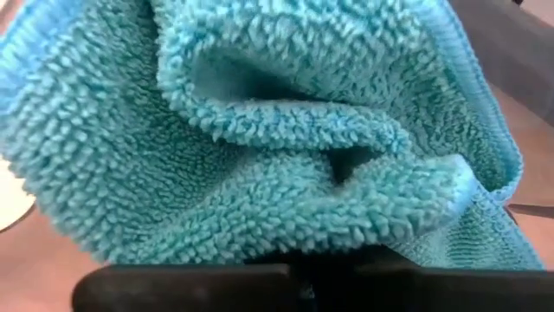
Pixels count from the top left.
Distance of the spot at (226, 78) from the lens? Reply in plain English.
The camera is separated from the spot at (226, 78) by 6.5 cm.

what depth is the spot at (237, 126) at
Reply in plain English.
From where the picture was taken, the spot at (237, 126) is about 6.5 cm away.

How far does the camera sit from the spot at (122, 256)? Reply in plain English.
Along the camera's viewing axis, the spot at (122, 256) is 6.6 cm out.

I want to know how far the spot at (247, 218) is from the camera. Reply in plain English.
The z-distance from the camera to the spot at (247, 218) is 6.2 cm.

